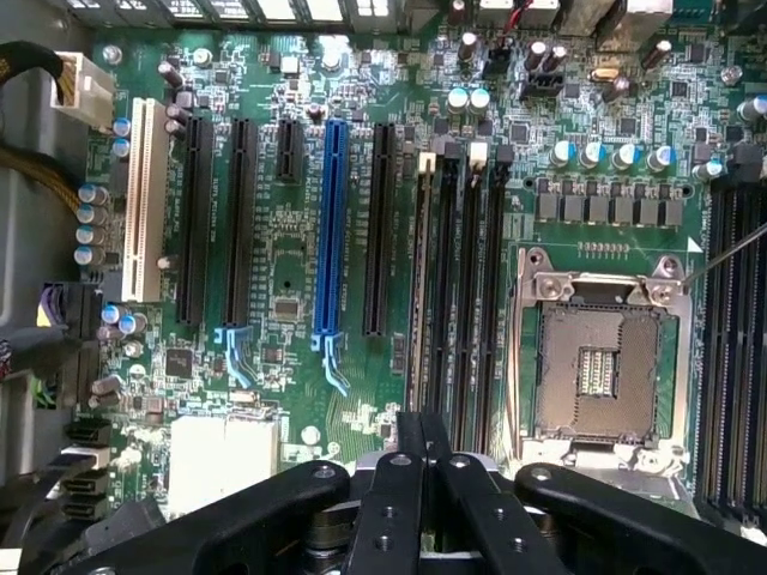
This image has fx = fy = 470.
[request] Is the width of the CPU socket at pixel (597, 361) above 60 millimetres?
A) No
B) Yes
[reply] A)
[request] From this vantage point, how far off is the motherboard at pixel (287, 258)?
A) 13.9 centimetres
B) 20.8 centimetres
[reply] B)
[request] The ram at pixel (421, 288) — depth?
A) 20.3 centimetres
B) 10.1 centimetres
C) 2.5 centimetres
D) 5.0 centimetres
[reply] A)
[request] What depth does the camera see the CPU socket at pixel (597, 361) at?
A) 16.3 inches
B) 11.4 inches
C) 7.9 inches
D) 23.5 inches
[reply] C)
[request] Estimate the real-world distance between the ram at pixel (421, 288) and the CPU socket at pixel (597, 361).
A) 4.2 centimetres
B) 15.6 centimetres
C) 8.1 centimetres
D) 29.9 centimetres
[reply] C)
